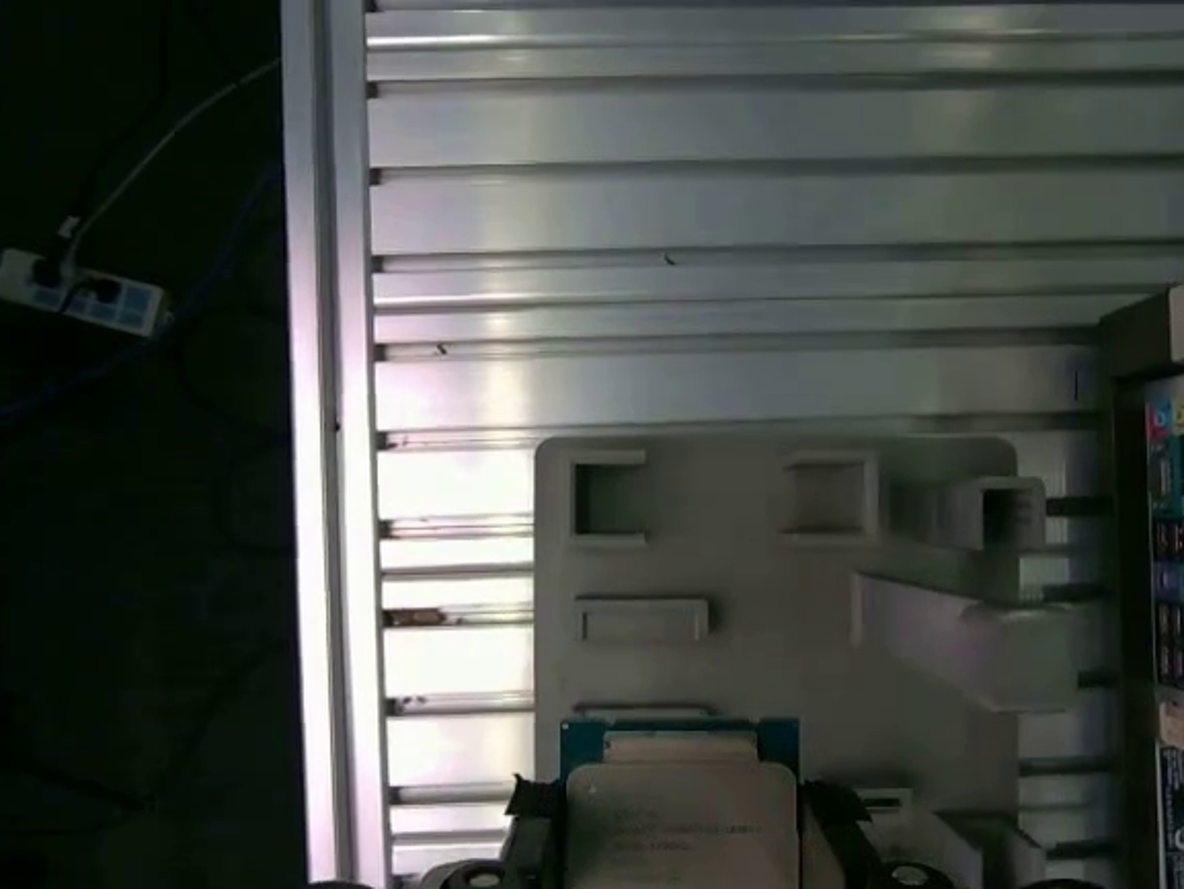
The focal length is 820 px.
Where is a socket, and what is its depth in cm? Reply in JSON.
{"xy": [138, 306], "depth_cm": 115.4}
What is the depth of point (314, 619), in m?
0.361
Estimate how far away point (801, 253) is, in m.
0.371
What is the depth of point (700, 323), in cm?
36.9
